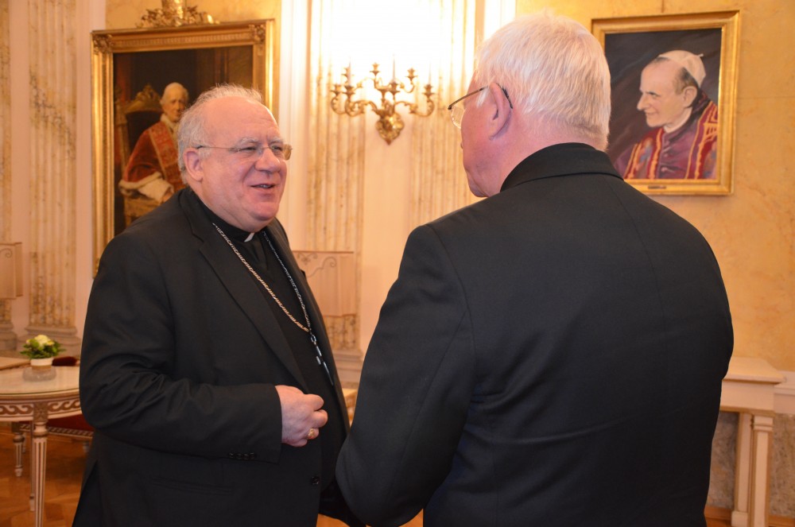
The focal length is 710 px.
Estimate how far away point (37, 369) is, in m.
4.789
